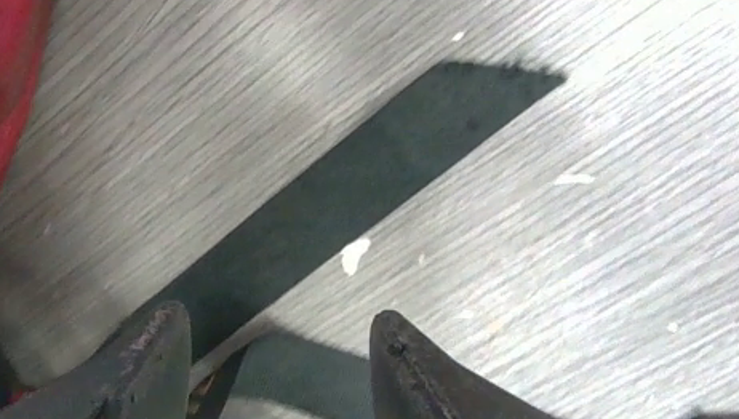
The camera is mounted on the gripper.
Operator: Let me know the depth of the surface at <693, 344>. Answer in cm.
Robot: approx. 20.6 cm
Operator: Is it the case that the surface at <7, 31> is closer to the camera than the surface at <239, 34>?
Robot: yep
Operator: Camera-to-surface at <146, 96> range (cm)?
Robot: approx. 19.9 cm
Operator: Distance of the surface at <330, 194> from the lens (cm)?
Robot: approx. 20.2 cm
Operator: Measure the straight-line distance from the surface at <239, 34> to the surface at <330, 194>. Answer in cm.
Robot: approx. 5.2 cm
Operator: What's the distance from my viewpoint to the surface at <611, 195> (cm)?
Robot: approx. 19.9 cm
